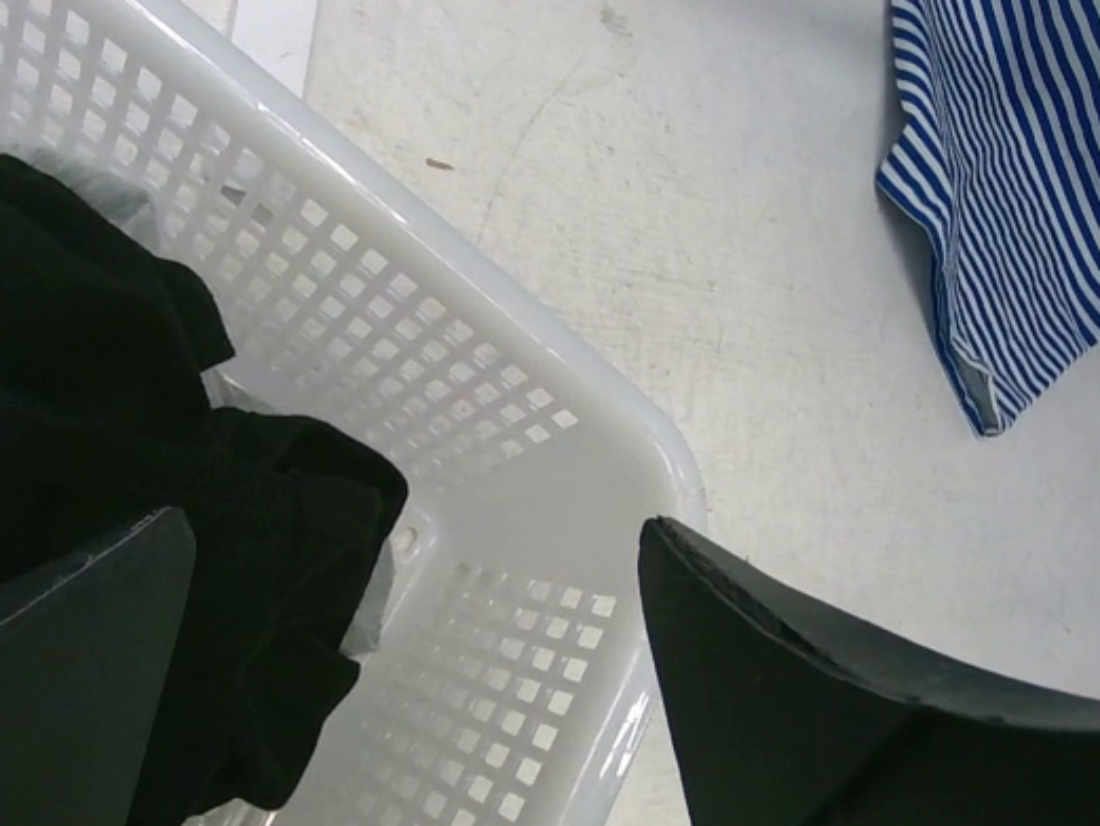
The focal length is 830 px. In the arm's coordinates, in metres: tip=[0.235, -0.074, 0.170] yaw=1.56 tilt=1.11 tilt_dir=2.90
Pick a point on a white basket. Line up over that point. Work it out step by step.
White basket: at (450, 805)
Spot straight below the gripper: (310, 546)
Gap right in the picture ≈ 0.049 m
Gap up in the picture ≈ -0.072 m
Picture right, in the arm's axes = (cos(yaw), sin(yaw)) = (cos(1.56), sin(1.56)) = (0.011, 1.000)
Picture up, in the arm's axes = (-sin(yaw), cos(yaw)) = (-1.000, 0.011)
Move = gap right * picture right + gap up * picture up = 0.049 * (0.011, 1.000) + (-0.072) * (-1.000, 0.011) = (0.073, 0.048) m
Target = tip + move = (0.235, -0.074) + (0.073, 0.048) = (0.308, -0.026) m
Distance to move = sqrt(0.073^2 + 0.048^2) = 0.087 m
Lined up already (within 0.02 m)? 0.087 >= 0.02, so no
